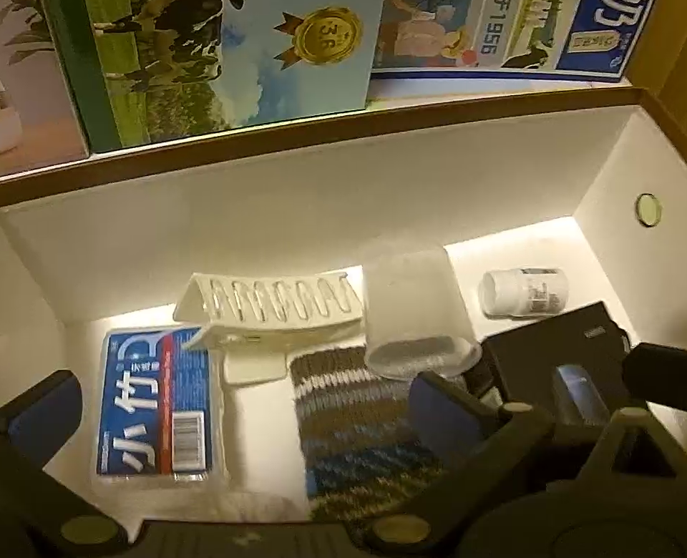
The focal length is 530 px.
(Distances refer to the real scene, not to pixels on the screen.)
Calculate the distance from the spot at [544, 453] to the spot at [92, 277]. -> roughly 8.4 in
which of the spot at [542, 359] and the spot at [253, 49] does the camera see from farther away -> The spot at [253, 49], it's more distant.
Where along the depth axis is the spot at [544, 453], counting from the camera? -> Close to 3.5 in.
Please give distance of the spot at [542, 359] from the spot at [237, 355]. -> 5.8 in
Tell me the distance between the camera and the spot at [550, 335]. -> I'd estimate 9.8 in.
